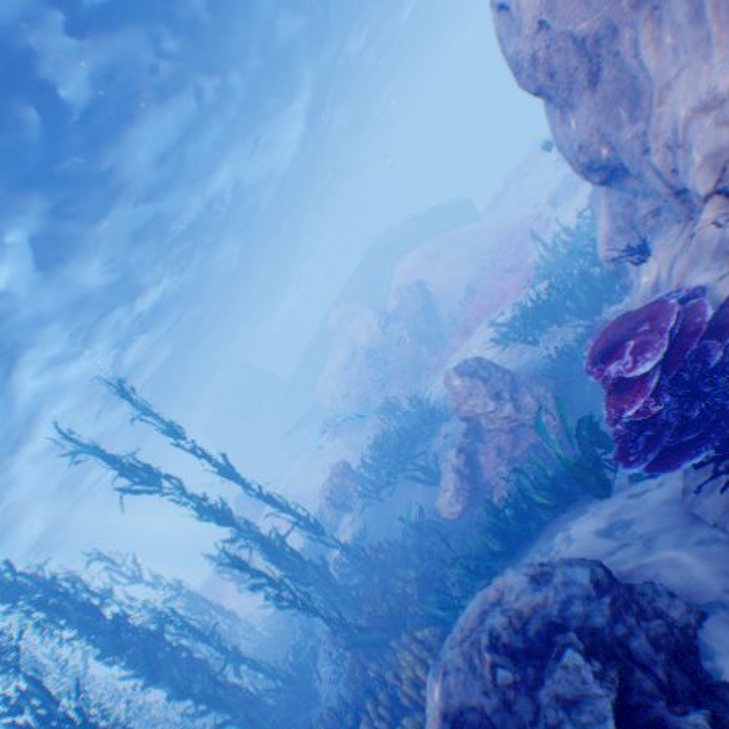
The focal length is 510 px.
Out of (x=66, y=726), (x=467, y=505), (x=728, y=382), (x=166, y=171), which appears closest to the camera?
(x=728, y=382)

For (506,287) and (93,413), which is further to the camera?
(93,413)

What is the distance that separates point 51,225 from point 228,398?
33.8m

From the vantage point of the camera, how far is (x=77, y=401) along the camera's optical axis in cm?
2253

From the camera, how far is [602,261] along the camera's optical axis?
33.9 feet

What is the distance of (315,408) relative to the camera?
40.6 meters

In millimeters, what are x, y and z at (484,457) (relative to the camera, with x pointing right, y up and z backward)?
(2670, -2127, -11355)

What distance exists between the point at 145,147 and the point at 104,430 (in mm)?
18078

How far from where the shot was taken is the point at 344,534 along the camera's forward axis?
1640 centimetres

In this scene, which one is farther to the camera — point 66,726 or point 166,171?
point 166,171

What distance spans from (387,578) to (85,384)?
16.9 meters

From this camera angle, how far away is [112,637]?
872 cm

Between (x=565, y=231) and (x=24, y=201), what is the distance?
1534cm

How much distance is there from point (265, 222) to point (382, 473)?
2306 centimetres

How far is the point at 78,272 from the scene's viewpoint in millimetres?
16635

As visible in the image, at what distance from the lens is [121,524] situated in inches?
2044

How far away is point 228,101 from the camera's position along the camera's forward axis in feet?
63.6

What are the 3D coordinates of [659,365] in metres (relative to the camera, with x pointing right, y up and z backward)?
(2.65, -0.03, -4.70)

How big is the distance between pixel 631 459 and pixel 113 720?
7.66m

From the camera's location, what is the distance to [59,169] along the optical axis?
13.1 metres

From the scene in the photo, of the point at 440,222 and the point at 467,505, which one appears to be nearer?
the point at 467,505

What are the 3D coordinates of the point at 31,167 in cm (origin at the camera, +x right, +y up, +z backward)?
(-788, 457, -1218)

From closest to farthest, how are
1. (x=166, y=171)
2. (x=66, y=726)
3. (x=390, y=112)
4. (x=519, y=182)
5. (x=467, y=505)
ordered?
(x=66, y=726) < (x=467, y=505) < (x=166, y=171) < (x=519, y=182) < (x=390, y=112)
